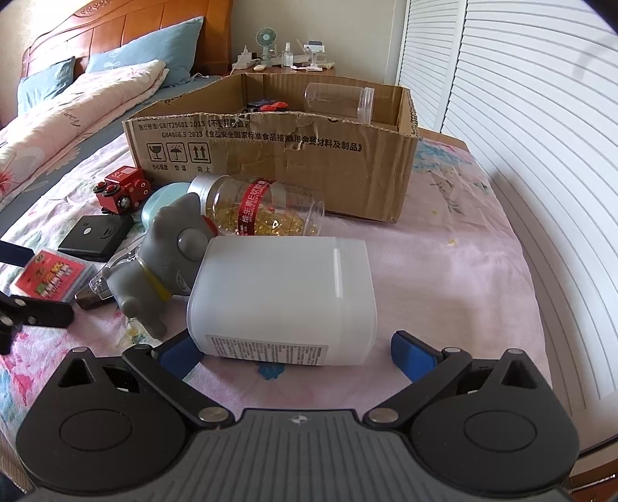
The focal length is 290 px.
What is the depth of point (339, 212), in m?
0.217
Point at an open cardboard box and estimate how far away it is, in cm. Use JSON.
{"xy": [270, 155], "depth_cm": 19.7}
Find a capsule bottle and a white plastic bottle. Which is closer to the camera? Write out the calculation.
Capsule bottle: pixel (262, 209), depth ≈ 17.0 cm
White plastic bottle: pixel (282, 301), depth ≈ 12.1 cm
Depths: 12.1 < 17.0
Closer: white plastic bottle
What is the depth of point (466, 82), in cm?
49.6
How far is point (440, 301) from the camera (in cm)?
16.8
